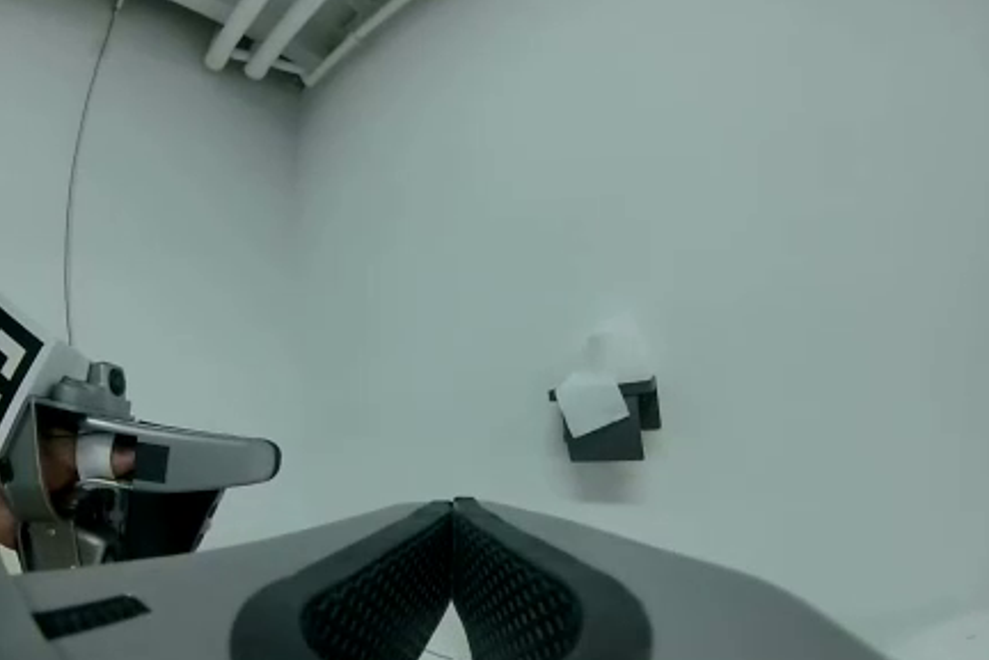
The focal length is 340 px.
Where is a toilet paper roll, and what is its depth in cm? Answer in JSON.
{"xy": [587, 399], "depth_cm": 54.4}
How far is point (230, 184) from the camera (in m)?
1.163
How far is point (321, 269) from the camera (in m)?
1.206
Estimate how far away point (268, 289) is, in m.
1.224
